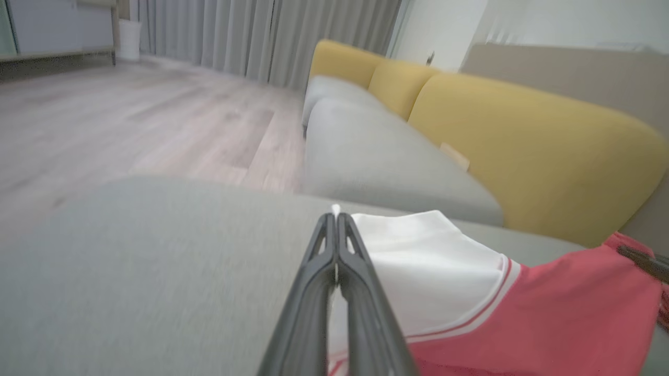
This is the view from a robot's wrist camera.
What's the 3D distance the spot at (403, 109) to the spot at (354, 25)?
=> About 227 cm
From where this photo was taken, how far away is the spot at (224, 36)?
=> About 316 cm
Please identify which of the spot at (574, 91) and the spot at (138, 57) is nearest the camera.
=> The spot at (574, 91)
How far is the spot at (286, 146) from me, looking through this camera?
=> About 164 cm
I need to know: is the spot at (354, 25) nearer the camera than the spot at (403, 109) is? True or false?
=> False
